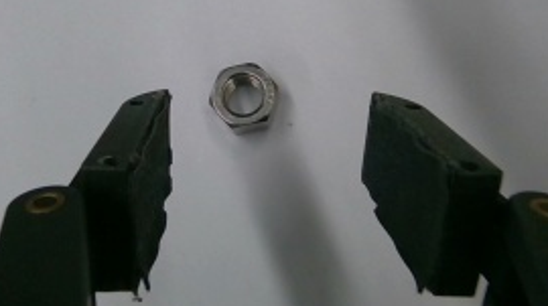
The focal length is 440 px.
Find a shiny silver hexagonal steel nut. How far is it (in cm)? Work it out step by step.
Position in the image: (244, 75)
Edge pixels: (220, 73), (269, 122)
Span in pixels = sqrt((269 - 220)**2 + (122 - 73)**2) = 69 px
Real span ~ 2.3 cm
Depth = focal length * real span / span in pixels = 440 * 2.3 / 69 = 14.7 cm
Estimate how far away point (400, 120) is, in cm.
8.6
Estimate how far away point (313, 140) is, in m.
0.149
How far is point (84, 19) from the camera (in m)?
0.177
